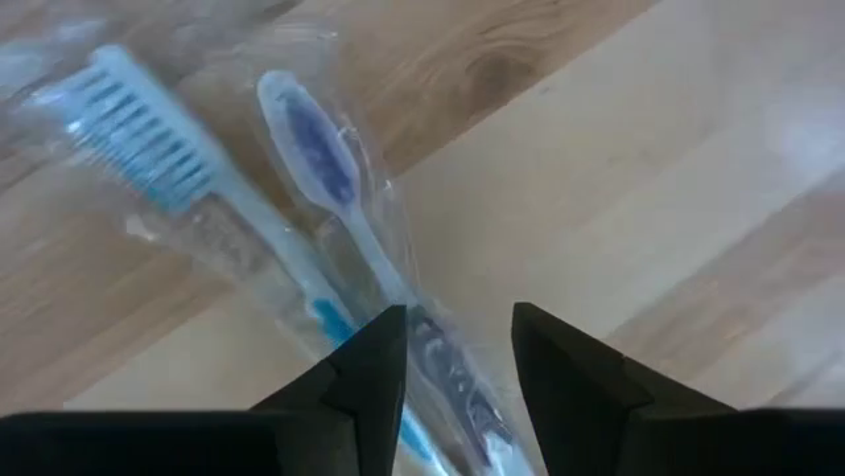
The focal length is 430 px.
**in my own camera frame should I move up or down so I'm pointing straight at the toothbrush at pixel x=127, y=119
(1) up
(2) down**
1

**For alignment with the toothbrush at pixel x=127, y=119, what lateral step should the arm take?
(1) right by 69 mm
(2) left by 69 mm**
2

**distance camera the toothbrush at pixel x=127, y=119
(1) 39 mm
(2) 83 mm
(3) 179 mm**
2

